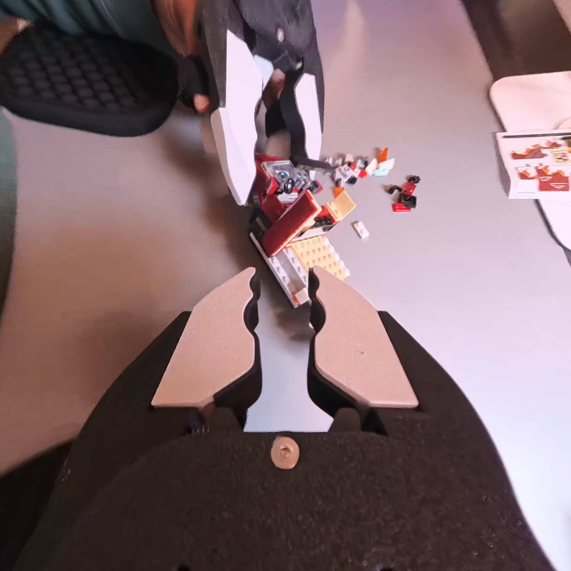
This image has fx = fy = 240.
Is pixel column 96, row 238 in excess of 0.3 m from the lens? no
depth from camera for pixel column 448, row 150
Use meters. 0.264
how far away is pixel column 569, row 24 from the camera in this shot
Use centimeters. 32.0
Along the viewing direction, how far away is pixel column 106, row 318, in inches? 8.2
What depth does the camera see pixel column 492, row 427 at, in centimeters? 19.9
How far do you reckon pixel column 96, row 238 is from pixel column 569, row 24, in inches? 25.2
